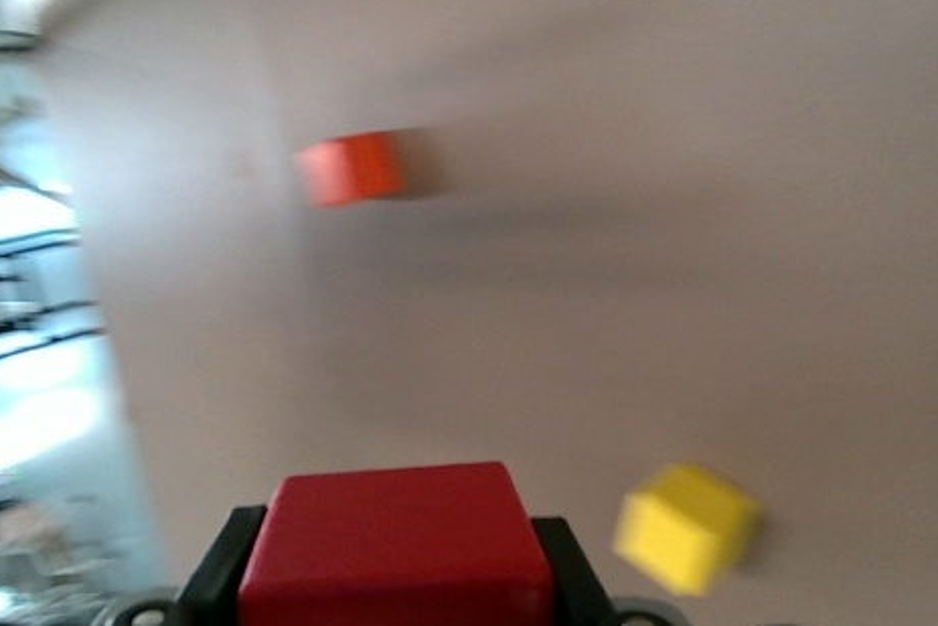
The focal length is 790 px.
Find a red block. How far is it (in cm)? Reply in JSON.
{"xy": [396, 590], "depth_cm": 12.6}
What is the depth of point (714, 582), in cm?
50.1
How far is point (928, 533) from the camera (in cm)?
39.3
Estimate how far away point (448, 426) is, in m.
0.67
